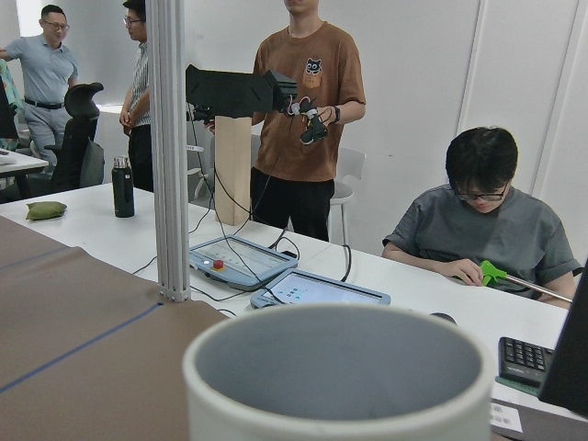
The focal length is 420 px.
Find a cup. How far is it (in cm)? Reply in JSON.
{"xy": [309, 372], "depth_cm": 15.9}
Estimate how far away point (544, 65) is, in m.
2.041
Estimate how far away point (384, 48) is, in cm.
240.0
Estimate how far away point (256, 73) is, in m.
1.960
